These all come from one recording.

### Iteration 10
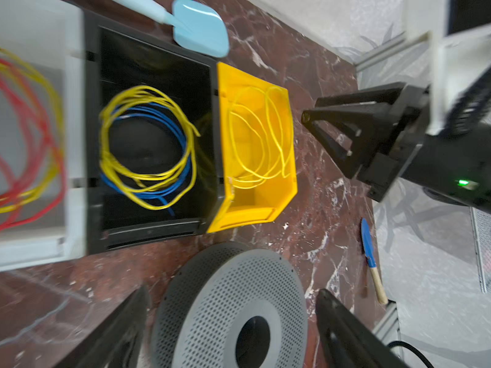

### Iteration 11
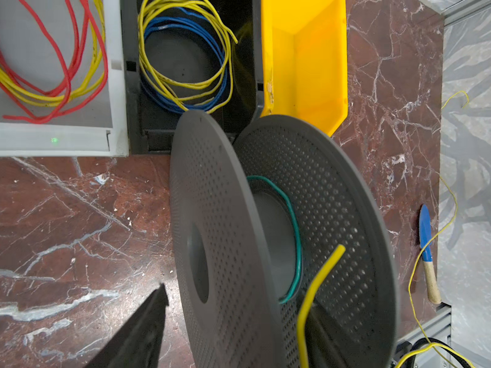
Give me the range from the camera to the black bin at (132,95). 5.9 inches
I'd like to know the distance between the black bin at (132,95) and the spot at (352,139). 14.6 inches
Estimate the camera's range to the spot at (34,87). 6.7 inches
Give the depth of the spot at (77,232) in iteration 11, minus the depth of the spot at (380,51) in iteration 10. -18.3 inches
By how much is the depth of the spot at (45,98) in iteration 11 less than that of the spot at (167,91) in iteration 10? 2.9 inches
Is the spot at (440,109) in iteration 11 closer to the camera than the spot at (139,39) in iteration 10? no
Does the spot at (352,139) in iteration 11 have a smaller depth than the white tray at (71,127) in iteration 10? no
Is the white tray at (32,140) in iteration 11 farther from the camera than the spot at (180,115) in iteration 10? no
